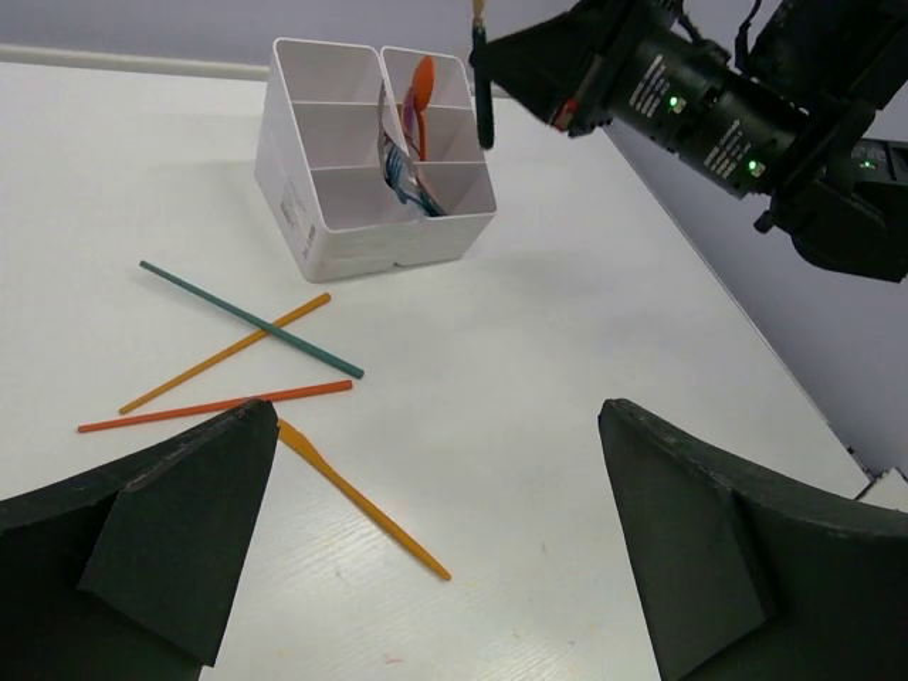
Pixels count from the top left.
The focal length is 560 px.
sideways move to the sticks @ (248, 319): 15.8 cm to the left
